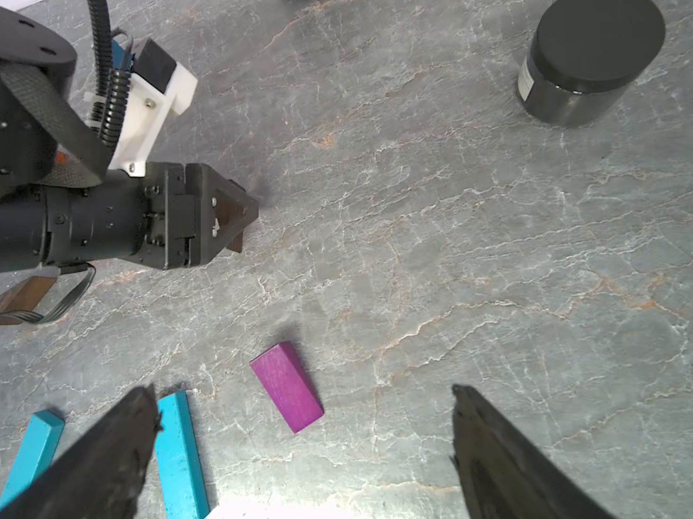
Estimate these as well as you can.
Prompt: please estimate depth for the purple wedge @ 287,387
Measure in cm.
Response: 27.7 cm.

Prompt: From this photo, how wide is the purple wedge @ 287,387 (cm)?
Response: 3.4 cm.

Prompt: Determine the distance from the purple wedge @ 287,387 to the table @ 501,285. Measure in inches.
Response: 7.0 in.

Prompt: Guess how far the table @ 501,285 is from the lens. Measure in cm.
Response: 26.5 cm.

